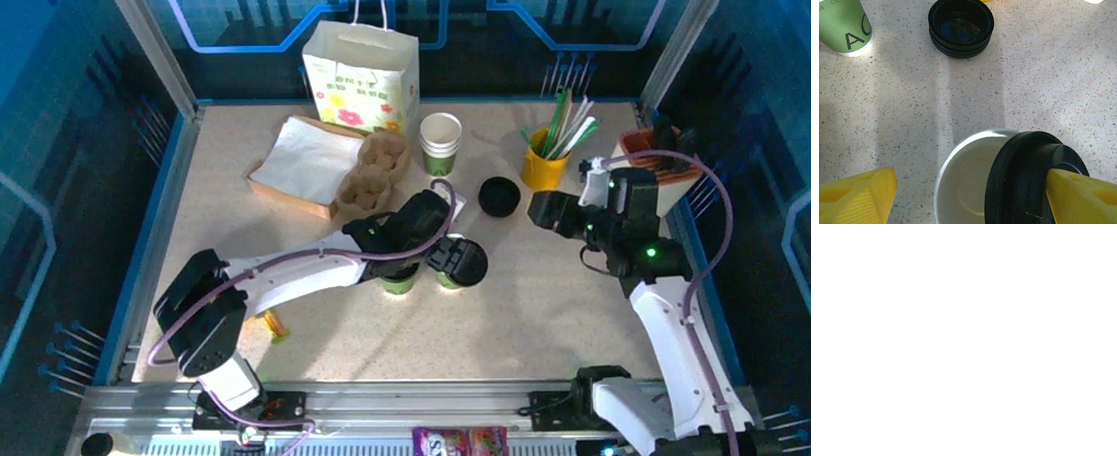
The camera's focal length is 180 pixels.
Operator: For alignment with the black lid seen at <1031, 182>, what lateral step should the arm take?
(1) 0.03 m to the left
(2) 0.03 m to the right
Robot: (2) 0.03 m to the right
